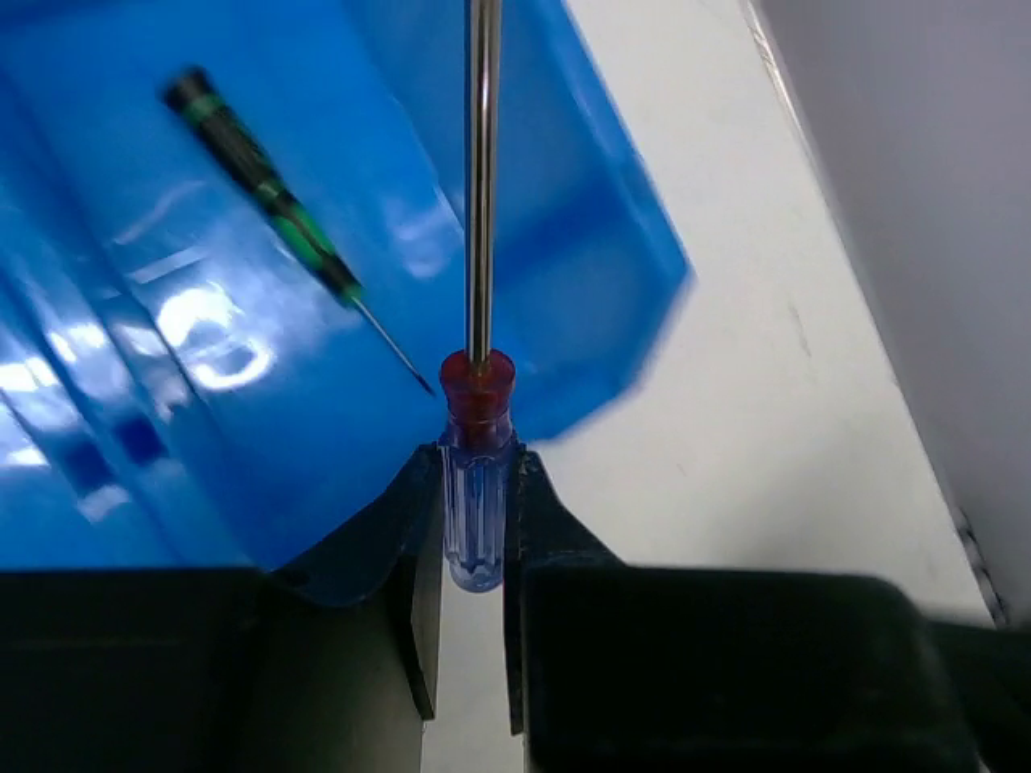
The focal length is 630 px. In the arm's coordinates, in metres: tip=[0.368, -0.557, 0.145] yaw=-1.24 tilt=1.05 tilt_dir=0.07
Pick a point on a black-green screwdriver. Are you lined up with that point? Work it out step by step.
Black-green screwdriver: pixel (195, 100)
Where the gripper would land if lowered vertically: (374, 462)
Offset right in the image ≈ -0.071 m
Offset up in the image ≈ 0.128 m
Image right, in the arm's axes = (cos(yaw), sin(yaw)) = (cos(-1.24), sin(-1.24)) = (0.325, -0.946)
Image up, in the arm's axes = (-sin(yaw), cos(yaw)) = (0.946, 0.325)
Move = offset right * image right + offset up * image up = -0.071 * (0.325, -0.946) + 0.128 * (0.946, 0.325) = (0.098, 0.109) m
New position = tip + move = (0.368, -0.557) + (0.098, 0.109) = (0.466, -0.448) m
Distance to move = sqrt(0.098^2 + 0.109^2) = 0.147 m
Lined up (within 0.02 m)? 0.147 >= 0.02, so no
